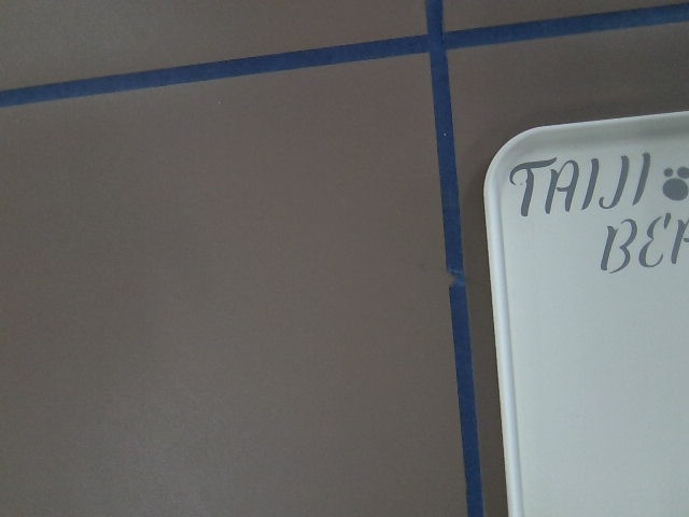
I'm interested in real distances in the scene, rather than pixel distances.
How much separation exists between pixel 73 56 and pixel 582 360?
1.161ft

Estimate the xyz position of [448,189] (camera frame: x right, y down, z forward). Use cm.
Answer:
(6.0, -4.2, 29.3)

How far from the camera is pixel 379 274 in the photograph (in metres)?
0.301

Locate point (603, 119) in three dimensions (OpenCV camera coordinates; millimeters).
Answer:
(146, -80, 283)

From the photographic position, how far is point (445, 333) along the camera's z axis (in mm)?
301

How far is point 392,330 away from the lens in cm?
30.3

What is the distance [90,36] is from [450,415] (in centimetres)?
31.5

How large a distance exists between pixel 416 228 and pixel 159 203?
0.157 metres

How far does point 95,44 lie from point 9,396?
0.760 feet

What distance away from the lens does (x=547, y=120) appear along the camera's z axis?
28.5 cm

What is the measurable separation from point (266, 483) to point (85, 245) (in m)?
0.188

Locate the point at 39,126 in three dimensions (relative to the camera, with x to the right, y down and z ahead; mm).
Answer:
(-188, -83, 308)

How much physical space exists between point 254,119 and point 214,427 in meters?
0.193

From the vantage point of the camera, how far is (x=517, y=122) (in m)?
0.286

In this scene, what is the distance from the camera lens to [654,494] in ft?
0.977

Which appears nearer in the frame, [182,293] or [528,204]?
[528,204]

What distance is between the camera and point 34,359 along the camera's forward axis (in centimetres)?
32.3

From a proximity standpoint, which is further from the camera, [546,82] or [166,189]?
[166,189]

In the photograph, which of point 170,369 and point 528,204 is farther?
point 170,369

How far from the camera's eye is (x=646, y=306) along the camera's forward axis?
0.946ft

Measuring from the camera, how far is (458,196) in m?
0.293
